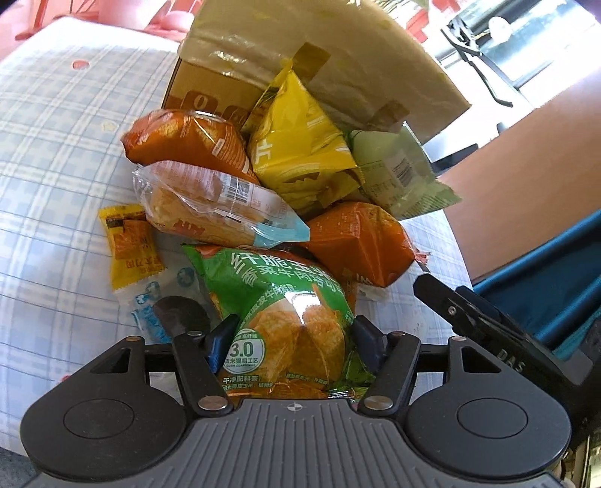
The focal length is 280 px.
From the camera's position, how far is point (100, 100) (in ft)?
0.61

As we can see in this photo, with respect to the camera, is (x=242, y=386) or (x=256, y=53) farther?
(x=256, y=53)

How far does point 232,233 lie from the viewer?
160mm

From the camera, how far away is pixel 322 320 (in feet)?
0.39

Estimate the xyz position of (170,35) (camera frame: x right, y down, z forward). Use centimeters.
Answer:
(-24.7, -42.4, 37.6)

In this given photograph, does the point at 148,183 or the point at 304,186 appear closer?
the point at 148,183

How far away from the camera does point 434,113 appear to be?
0.24 meters

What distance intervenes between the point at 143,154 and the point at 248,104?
0.358 feet

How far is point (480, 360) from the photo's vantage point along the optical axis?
0.242 ft

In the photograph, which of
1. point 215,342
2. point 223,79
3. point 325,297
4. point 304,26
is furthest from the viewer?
point 223,79

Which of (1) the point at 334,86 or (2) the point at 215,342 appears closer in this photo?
(2) the point at 215,342

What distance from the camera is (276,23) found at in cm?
15.9

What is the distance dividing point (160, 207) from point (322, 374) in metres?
0.12

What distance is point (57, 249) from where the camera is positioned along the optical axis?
12.7 centimetres

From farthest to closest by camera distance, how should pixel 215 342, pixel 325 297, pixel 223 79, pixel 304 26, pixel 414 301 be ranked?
pixel 414 301, pixel 223 79, pixel 304 26, pixel 325 297, pixel 215 342

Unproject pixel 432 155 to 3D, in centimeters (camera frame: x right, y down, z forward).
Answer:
(74.8, -54.0, 135.1)

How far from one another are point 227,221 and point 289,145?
0.08 metres

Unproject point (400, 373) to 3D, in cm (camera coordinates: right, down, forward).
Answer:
(2.9, 3.4, 7.1)

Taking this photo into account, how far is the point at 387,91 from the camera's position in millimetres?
219

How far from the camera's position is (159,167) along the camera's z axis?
141mm

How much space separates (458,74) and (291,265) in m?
1.63

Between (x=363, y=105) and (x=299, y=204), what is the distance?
0.12 meters

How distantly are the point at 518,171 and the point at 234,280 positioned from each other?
709 mm
